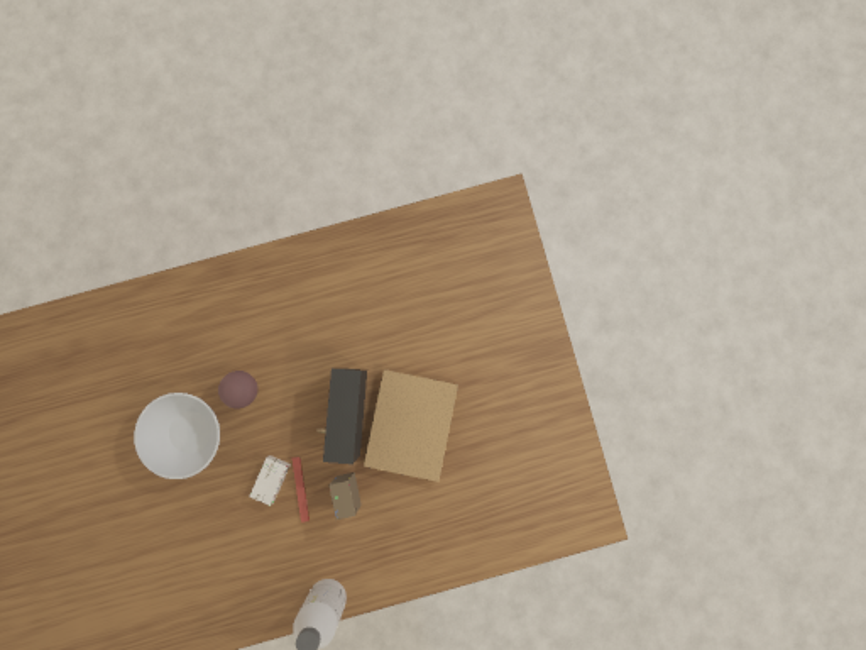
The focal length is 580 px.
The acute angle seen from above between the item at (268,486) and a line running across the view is 67°.
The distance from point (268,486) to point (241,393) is 14.8 cm.
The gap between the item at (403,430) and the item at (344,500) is 2.0 cm.
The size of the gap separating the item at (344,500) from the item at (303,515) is 5.1 cm.
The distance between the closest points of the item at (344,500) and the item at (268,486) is 7.3 cm.
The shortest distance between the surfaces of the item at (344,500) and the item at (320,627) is 10.7 cm.
